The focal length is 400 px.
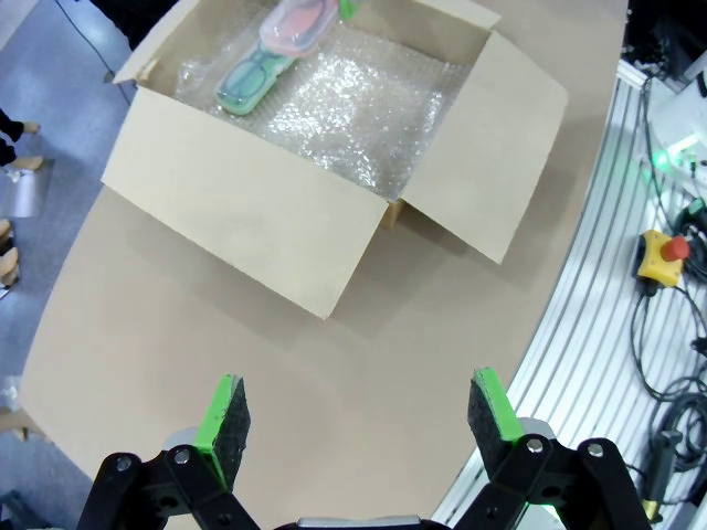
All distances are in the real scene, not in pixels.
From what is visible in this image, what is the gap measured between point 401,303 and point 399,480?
8.16 inches

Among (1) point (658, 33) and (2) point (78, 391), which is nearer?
(2) point (78, 391)

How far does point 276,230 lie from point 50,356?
1.329 ft

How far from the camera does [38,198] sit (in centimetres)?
150.8

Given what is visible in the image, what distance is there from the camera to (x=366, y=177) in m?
0.47

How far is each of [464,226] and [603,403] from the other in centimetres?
44.2

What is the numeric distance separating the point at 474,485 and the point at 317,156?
0.53 meters

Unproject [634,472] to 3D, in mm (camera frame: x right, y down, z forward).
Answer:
(489, 350, 510)

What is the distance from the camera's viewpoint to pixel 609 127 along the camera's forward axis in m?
0.62

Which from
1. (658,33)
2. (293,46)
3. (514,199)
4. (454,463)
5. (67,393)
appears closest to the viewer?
(293,46)

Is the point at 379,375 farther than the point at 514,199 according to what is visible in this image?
Yes

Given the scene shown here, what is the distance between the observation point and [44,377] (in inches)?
17.68

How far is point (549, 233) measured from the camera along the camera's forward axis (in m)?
0.45

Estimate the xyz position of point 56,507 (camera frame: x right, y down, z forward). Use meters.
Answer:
(-1.327, 1.060, 1.203)

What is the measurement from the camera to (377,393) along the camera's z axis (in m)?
0.43

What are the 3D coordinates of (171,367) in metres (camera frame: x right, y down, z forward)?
(-0.221, 0.117, 0.445)

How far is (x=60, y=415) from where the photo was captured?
1.440ft

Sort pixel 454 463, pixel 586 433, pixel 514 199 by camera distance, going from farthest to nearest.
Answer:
pixel 586 433 > pixel 454 463 > pixel 514 199

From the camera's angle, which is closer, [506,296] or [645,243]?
[506,296]

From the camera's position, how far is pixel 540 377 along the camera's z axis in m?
0.56

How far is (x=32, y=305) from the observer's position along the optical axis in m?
1.41

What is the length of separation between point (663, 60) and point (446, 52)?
1935 millimetres

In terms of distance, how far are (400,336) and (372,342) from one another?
3.2cm
